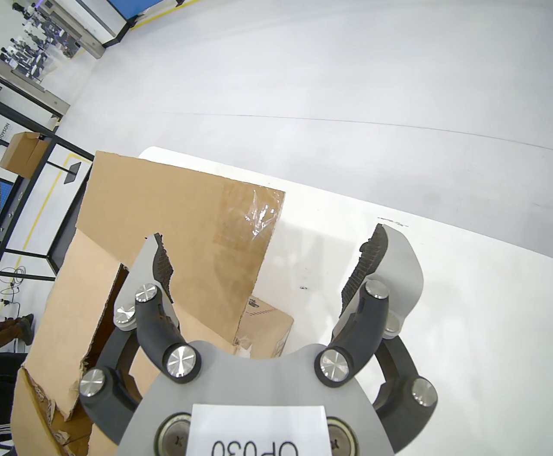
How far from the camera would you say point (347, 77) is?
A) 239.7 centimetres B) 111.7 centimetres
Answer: B)
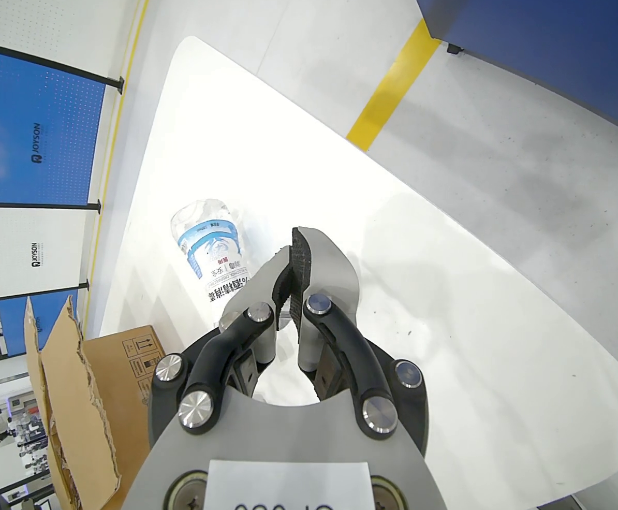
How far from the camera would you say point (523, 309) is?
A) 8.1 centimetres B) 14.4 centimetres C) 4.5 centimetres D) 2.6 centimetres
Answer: B)
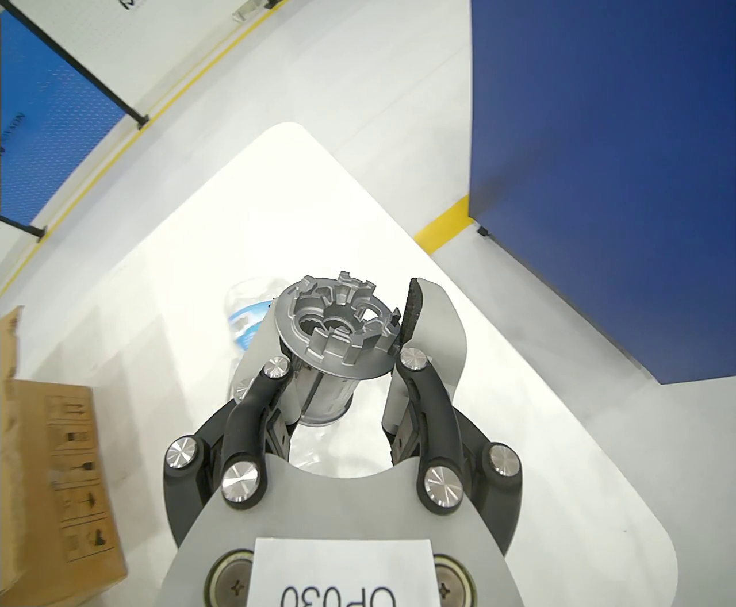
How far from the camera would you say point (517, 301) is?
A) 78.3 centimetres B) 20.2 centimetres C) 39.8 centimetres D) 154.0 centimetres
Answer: A)
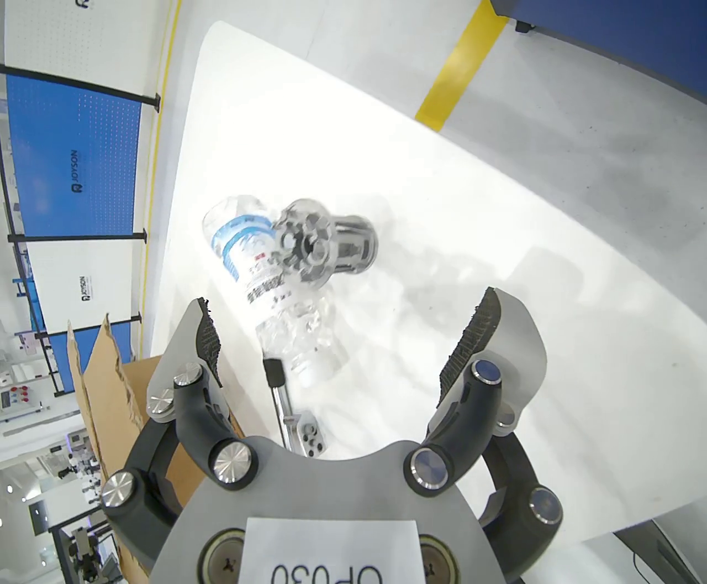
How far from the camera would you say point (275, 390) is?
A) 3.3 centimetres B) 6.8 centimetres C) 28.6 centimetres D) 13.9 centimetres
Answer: C)
